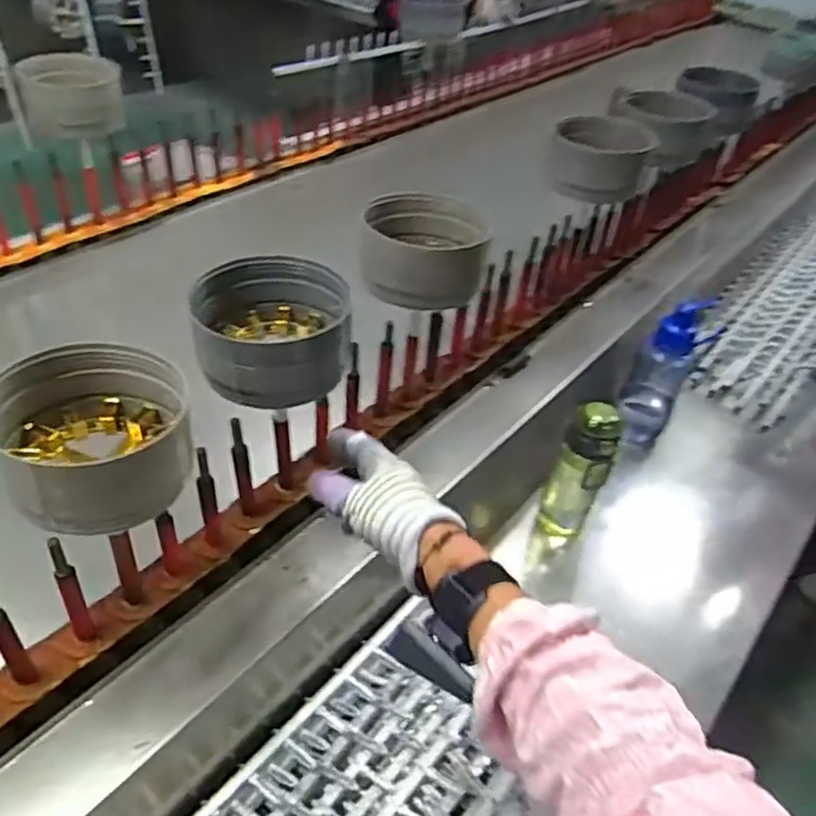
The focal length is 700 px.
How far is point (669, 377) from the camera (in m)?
1.047
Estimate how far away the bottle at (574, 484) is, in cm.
94.1
